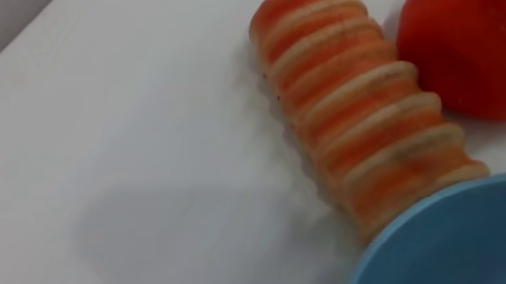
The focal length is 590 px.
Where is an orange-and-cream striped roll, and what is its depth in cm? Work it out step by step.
Pixel: (360, 124)
Endpoints: (296, 137), (412, 64)
Span in pixels = sqrt((412 - 296)^2 + (137 - 64)^2) = 137 px
Real span ≈ 6.1 cm
Depth = focal length * real span / span in pixels = 590 * 6.1 / 137 = 26.3 cm
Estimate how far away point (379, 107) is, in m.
0.25
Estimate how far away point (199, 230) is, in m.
0.28
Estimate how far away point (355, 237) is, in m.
0.27
